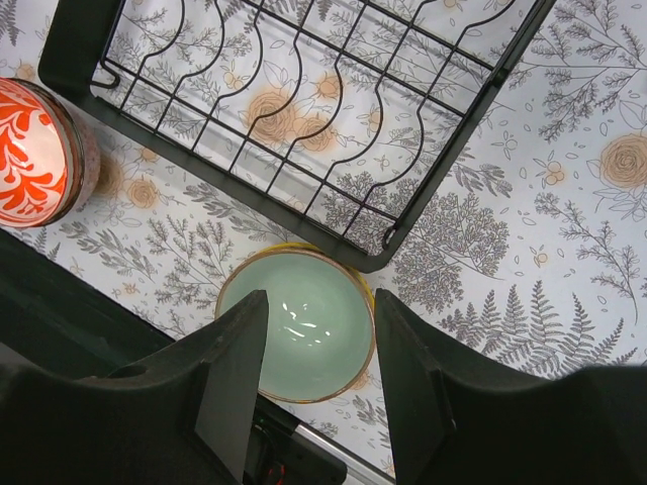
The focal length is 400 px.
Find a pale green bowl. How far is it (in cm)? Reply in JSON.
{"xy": [319, 346], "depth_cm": 31.9}
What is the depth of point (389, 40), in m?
0.305
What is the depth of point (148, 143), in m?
0.291
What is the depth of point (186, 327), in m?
0.389
